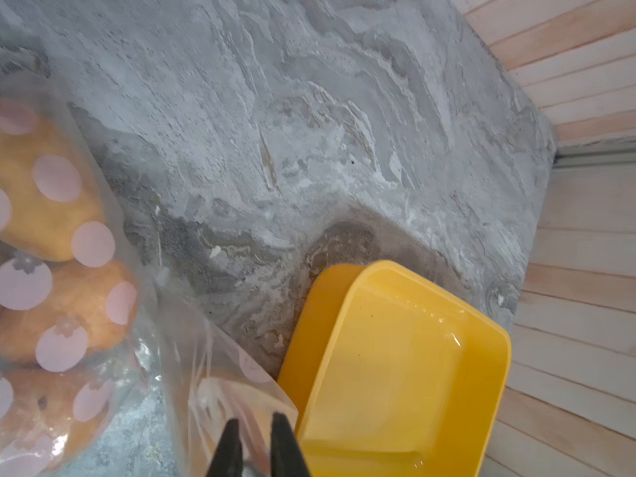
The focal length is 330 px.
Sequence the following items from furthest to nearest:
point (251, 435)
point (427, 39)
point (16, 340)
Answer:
point (427, 39) → point (16, 340) → point (251, 435)

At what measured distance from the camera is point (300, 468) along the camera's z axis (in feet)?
0.238

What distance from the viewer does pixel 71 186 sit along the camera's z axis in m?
0.158

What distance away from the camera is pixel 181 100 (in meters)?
0.250

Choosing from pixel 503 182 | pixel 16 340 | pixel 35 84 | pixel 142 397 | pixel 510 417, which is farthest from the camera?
pixel 510 417

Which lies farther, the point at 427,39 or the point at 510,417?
the point at 510,417

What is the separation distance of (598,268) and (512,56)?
38.8 cm

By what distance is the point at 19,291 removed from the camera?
13.6 cm

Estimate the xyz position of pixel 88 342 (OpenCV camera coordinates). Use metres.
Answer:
(-0.127, 0.054, 0.161)

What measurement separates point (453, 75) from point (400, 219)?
0.650 ft

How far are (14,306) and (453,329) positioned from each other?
0.523 m

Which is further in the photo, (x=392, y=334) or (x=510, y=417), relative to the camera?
(x=510, y=417)

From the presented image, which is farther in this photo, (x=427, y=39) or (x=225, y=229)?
(x=427, y=39)

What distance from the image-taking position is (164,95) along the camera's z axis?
24.1 cm

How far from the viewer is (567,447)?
2.107ft

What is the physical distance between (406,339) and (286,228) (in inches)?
9.60

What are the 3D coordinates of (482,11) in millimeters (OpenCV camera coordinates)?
(204, -274, 475)

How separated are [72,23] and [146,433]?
30.1 cm

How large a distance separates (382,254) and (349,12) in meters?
0.251

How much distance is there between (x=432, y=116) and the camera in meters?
0.457

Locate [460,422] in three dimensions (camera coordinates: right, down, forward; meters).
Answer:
(0.194, 0.245, 0.506)

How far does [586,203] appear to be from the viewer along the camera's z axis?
712mm

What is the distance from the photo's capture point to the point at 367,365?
422 mm
